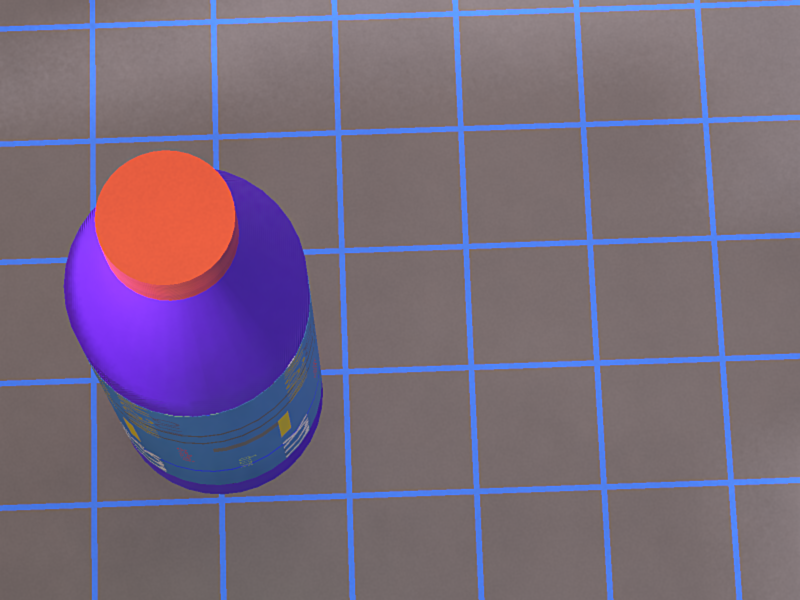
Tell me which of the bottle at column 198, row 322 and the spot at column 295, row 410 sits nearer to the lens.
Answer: bottle at column 198, row 322
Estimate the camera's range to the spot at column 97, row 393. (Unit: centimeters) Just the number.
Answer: 69.3
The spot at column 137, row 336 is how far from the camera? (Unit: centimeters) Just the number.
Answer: 55.4
